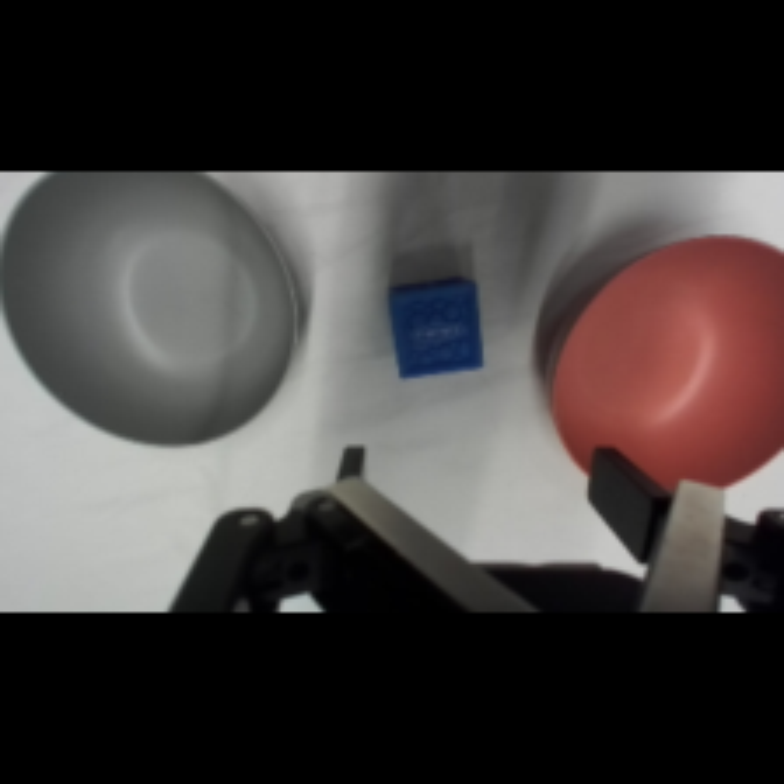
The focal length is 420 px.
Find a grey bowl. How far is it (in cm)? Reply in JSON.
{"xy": [152, 306], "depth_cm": 31.0}
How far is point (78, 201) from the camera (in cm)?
25.9
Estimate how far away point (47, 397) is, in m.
0.333
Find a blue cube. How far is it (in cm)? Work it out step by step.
Position in the image: (435, 327)
Endpoints: (432, 286), (443, 373)
Size in the image = √((443 − 432)² + (373 − 286)²) = 88 px
Real size ≈ 5.6 cm
Depth = focal length × real size ÷ size in the image = 420 × 5.6 ÷ 88 = 26.7 cm
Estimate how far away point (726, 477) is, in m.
0.299
